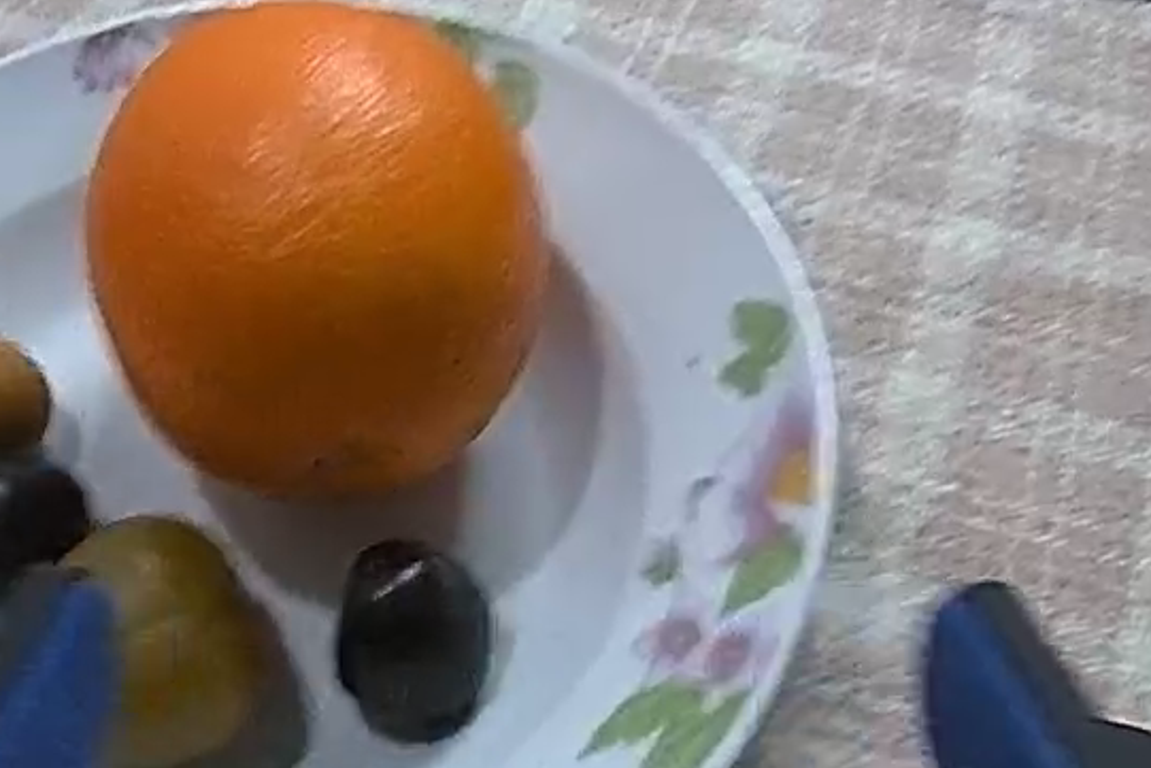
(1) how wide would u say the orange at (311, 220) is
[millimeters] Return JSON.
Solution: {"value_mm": 59}
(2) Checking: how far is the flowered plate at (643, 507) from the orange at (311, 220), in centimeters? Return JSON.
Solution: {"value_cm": 6.0}
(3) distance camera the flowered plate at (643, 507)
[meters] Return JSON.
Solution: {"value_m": 0.175}
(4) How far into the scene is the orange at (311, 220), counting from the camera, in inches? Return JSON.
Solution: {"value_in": 6.1}
